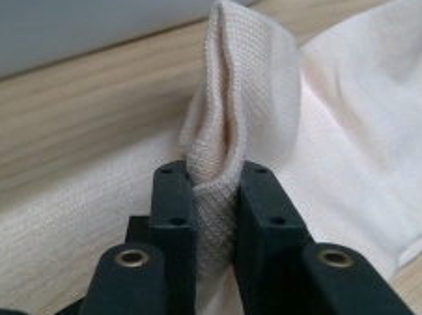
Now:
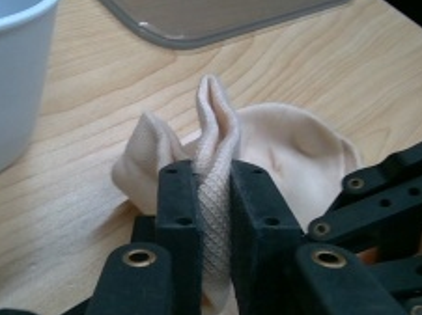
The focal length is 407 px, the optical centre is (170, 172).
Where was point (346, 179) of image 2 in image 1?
moved
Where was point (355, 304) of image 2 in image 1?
on the gripper
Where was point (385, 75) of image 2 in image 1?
out of view
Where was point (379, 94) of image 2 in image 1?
out of view
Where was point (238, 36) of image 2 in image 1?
out of view
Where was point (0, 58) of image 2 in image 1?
out of view
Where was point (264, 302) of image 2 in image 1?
on the gripper
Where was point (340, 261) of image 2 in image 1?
on the gripper
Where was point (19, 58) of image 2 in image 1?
out of view
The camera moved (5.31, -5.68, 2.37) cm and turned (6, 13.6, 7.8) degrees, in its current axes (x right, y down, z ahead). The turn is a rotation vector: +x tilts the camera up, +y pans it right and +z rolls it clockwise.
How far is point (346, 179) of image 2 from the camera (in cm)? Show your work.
Match in image 1: it moved, so can't triangulate
Depth: about 15.0 cm
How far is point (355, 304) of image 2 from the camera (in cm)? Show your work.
Match in image 1: it moves with the camera, so can't triangulate
Depth: about 5.8 cm
